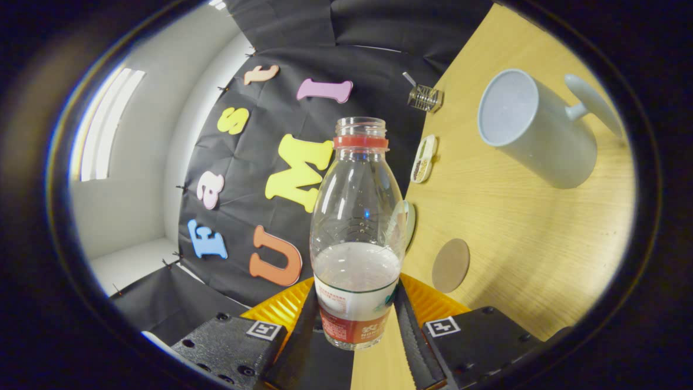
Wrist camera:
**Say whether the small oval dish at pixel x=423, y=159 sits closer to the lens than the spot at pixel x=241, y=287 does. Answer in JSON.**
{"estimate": true}

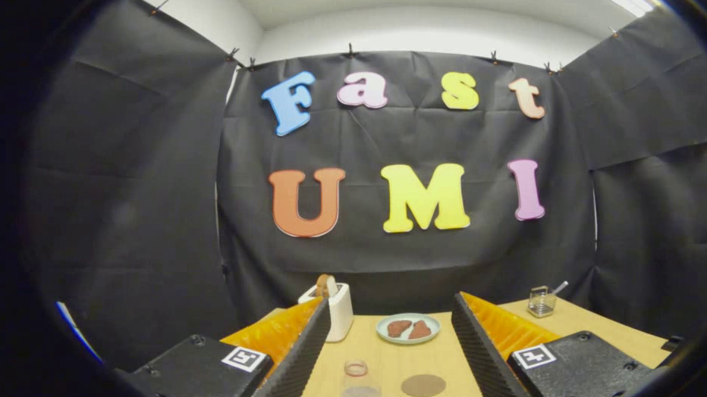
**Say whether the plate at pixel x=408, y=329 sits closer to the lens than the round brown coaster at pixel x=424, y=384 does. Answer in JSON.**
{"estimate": false}

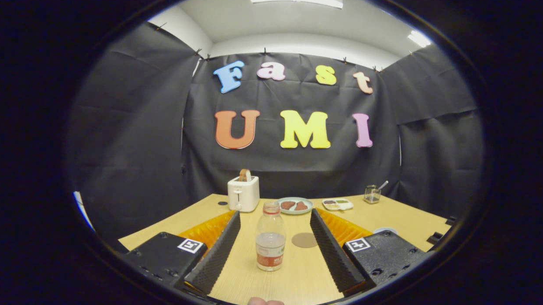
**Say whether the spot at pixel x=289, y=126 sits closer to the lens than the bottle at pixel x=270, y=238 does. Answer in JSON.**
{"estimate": false}

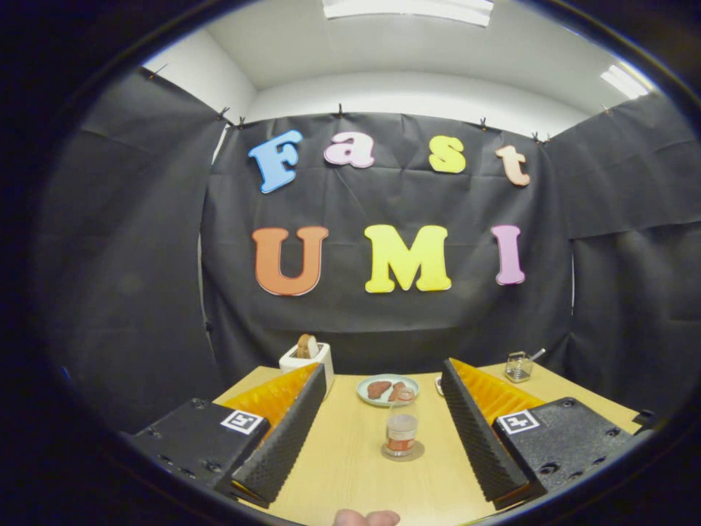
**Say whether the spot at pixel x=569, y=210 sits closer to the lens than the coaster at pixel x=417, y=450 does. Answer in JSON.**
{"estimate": false}

